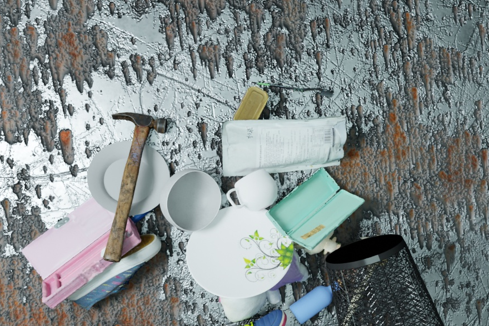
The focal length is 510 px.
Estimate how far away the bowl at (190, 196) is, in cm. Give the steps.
Edges: (159, 200), (221, 200)
Actual size ~ 13.4 cm
Size in the image = 221 - 159 = 62 px
Distance = focal length * actual size / size in the image = 510 * 13.4 / 62 = 110.2 cm
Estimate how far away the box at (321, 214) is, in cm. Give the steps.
Edges: (283, 235), (336, 183)
Actual size ~ 16.2 cm
Size in the image = sqrt((336 - 283)**2 + (235 - 183)**2) = 74 px
Distance = focal length * actual size / size in the image = 510 * 16.2 / 74 = 111.6 cm
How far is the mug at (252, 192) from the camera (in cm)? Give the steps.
Edges: (233, 206), (274, 180)
Actual size ~ 10.5 cm
Size in the image = sqrt((274 - 233)**2 + (206 - 180)**2) = 49 px
Distance = focal length * actual size / size in the image = 510 * 10.5 / 49 = 109.3 cm
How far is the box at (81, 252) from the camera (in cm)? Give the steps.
Edges: (41, 301), (137, 229)
Actual size ~ 25.6 cm
Size in the image = sqrt((137 - 41)**2 + (301 - 229)**2) = 120 px
Distance = focal length * actual size / size in the image = 510 * 25.6 / 120 = 108.8 cm
